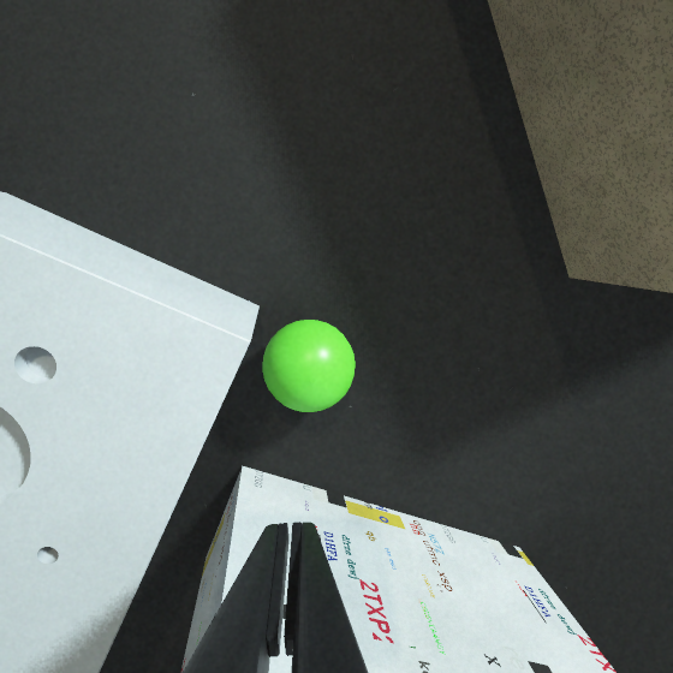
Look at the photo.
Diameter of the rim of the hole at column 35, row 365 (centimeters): 1
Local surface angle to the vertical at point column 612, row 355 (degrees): 90
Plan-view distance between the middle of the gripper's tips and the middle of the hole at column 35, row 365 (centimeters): 8
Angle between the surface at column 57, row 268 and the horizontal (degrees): 1
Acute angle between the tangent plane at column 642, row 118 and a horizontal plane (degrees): 90
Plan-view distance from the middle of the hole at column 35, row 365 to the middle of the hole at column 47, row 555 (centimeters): 6
